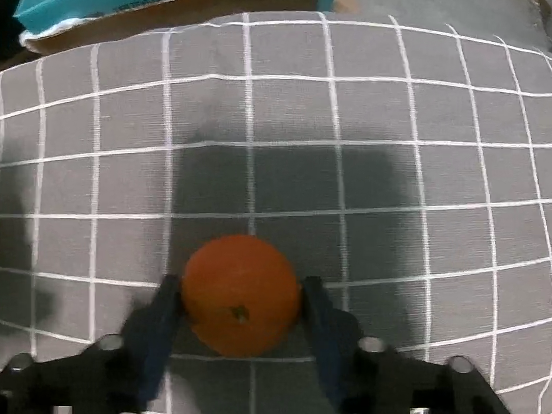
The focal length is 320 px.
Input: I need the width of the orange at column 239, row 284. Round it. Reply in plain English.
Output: 4 cm wide.
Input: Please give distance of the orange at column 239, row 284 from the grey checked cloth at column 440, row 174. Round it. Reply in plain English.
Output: I'd say 11 cm.
